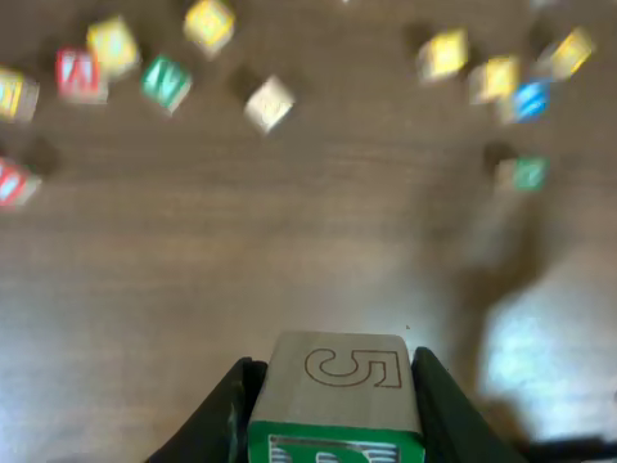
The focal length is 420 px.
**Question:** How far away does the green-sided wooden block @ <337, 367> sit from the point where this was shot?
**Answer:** 83 mm

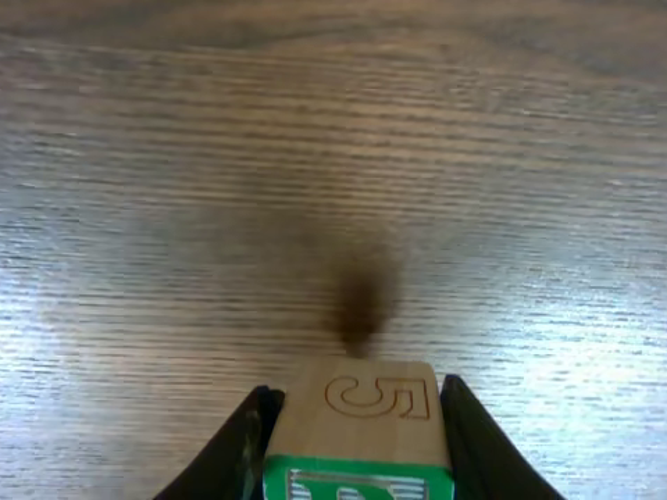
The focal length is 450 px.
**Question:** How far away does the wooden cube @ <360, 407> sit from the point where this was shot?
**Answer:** 81 mm

